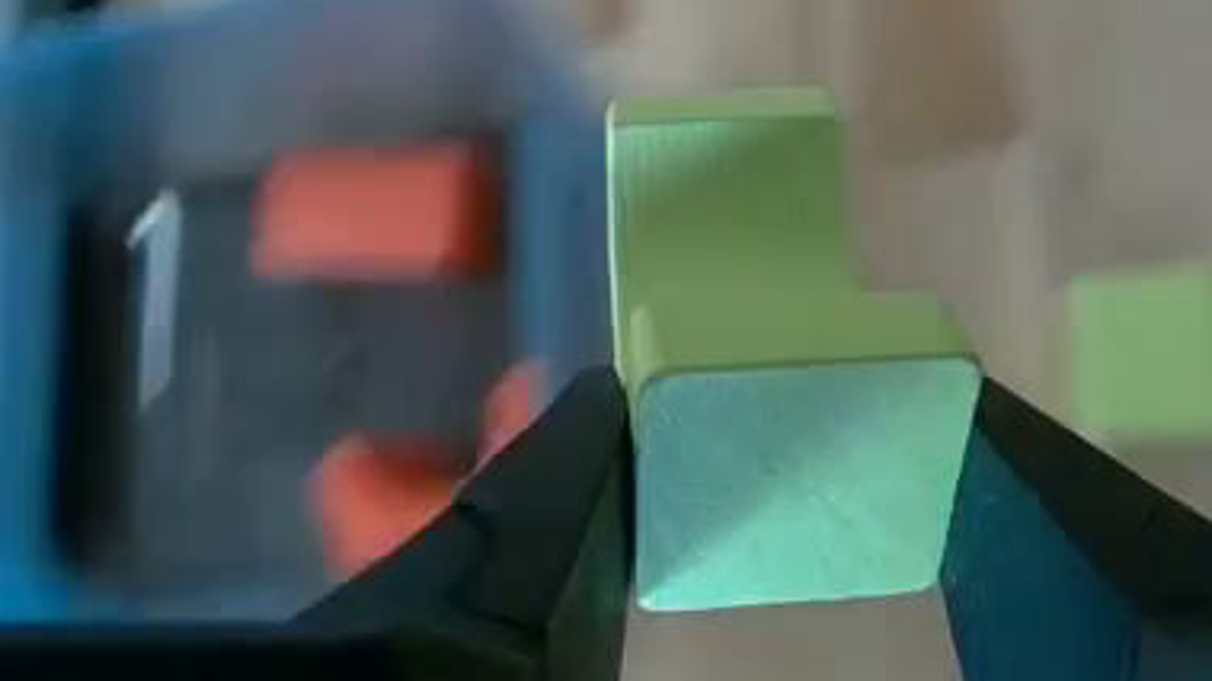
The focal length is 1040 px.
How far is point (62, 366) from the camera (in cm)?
30.1
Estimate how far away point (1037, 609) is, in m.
0.075
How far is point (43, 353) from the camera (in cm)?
29.7
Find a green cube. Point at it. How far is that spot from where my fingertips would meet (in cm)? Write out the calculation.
Where the fingertips would meet: at (784, 427), depth ≈ 11.0 cm
Green cube: at (1162, 337), depth ≈ 19.0 cm
Ahead = object depth − fingertip depth = 19.0 − 11.0 = 8.0 cm
Right of the fingertips ≈ 7.7 cm
Down from the fingertips ≈ -0.2 cm
Straight-line distance = √(ahead² + right² + down²) = √(8.0² + 7.7² + (-0.2)²) = 11.1 cm
